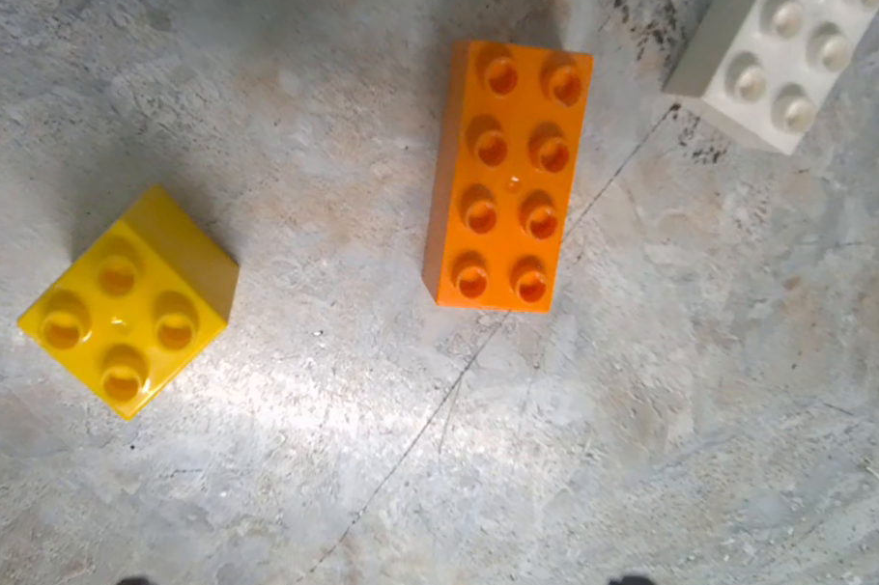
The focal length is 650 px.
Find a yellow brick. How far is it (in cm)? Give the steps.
Location: (138, 307)
Endpoints: (85, 252), (191, 358)
Size in the image = sqrt((191 - 85)^2 + (358 - 252)^2) = 150 px
Physical size ≈ 3.0 cm
Distance from the camera = focal length * physical size / size in the image = 650 * 3.0 / 150 = 13.0 cm
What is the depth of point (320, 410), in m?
0.195
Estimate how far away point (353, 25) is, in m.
0.168
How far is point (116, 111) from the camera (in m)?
0.165
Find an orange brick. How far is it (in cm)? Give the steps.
Location: (519, 90)
Endpoints: (486, 308), (524, 47)
Size in the image = sqrt((524 - 486)^2 + (308 - 47)^2) = 264 px
Physical size ≈ 6.3 cm
Distance from the camera = focal length * physical size / size in the image = 650 * 6.3 / 264 = 15.5 cm
